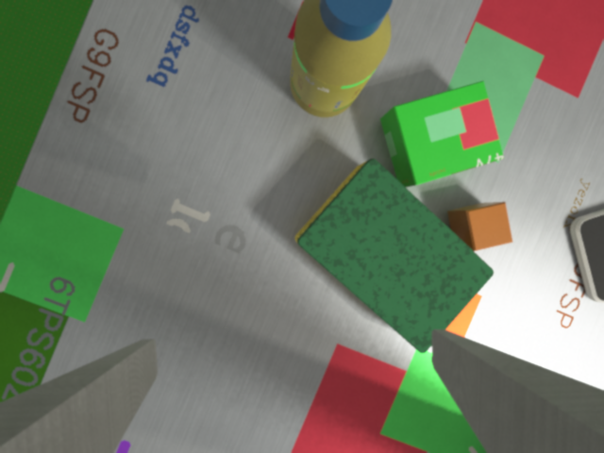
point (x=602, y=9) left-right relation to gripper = right
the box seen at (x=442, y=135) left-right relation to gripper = right
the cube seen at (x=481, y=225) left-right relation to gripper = right
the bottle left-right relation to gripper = right
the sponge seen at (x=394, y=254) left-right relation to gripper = right
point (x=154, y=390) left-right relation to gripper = left
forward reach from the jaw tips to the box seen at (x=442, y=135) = 11.8 cm
